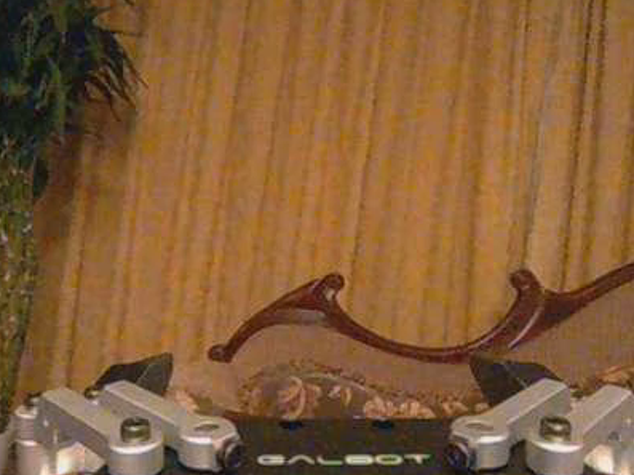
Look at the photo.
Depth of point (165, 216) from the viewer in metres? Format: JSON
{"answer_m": 2.43}
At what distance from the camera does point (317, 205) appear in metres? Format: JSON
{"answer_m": 2.41}
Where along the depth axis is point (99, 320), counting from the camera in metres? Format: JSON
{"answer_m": 2.43}
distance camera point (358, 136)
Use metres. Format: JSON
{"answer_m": 2.40}
